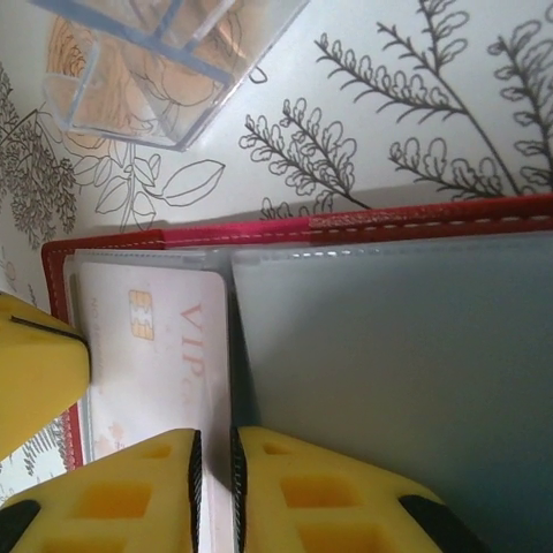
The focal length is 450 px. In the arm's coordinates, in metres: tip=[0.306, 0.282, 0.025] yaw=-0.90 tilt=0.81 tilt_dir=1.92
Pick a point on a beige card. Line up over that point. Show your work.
Beige card: at (154, 322)
Going straight down, the gripper lands at: (222, 443)
Offset right in the picture ≈ -0.021 m
Offset up in the picture ≈ 0.022 m
Picture right, in the arm's axes = (cos(yaw), sin(yaw)) = (cos(-0.90), sin(-0.90)) = (0.622, -0.783)
Picture up, in the arm's axes = (-sin(yaw), cos(yaw)) = (0.783, 0.622)
Move = offset right · picture right + offset up · picture up = -0.021 · (0.622, -0.783) + 0.022 · (0.783, 0.622) = (0.004, 0.030) m
Goal = tip + move = (0.306, 0.282) + (0.004, 0.030) = (0.310, 0.312) m
Distance to move = √(0.004² + 0.030²) = 0.030 m
Lined up already (within 0.02 m)? 0.030 ≥ 0.02, so no
